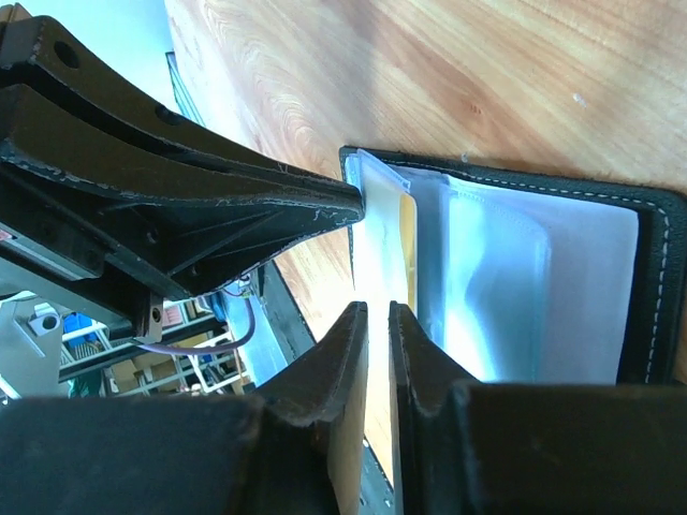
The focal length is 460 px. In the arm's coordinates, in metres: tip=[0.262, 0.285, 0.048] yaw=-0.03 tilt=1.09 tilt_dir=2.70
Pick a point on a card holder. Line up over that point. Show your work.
Card holder: pixel (661, 208)
Where the gripper would land: (422, 289)
Error right in the image: about 0.064 m
Error up in the image: about 0.053 m
Image right, in the arm's axes = (cos(yaw), sin(yaw)) = (cos(-0.03), sin(-0.03)) = (1.000, -0.030)
Image up, in the arm's axes = (-sin(yaw), cos(yaw)) = (0.030, 1.000)
Move = error right * image right + error up * image up = 0.064 * (1.000, -0.030) + 0.053 * (0.030, 1.000) = (0.066, 0.051) m
Target = tip + move = (0.262, 0.285) + (0.066, 0.051) = (0.328, 0.336) m
Length of the move = sqrt(0.066^2 + 0.051^2) = 0.083 m
Lined up before moving (within 0.02 m)? 0.083 >= 0.02, so no
